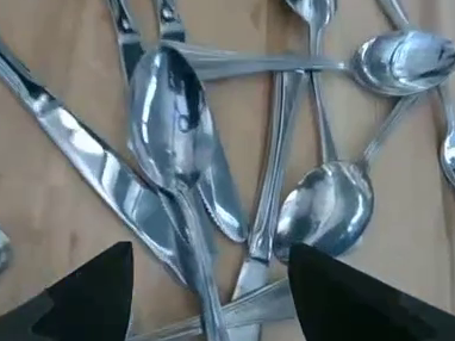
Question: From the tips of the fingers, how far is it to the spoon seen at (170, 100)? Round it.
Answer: 3 inches

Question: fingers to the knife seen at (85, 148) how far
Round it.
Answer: 3 inches

